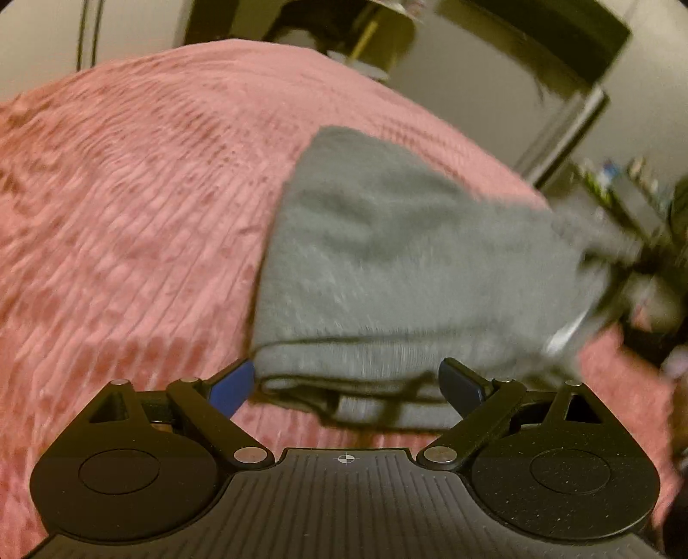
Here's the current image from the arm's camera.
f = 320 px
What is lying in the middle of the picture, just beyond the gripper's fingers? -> A folded grey cloth item
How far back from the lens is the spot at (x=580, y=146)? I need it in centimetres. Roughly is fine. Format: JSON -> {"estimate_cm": 129}
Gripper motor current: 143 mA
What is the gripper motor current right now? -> The gripper motor current is 143 mA.
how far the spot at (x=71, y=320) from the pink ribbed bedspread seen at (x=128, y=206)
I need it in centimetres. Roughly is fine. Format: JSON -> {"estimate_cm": 10}
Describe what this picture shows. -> A black gripper with two fingers is in front of a folded grey piece of fabric lying on a pink ribbed cover, with a blurry room behind.
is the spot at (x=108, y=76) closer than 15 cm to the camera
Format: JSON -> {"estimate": false}
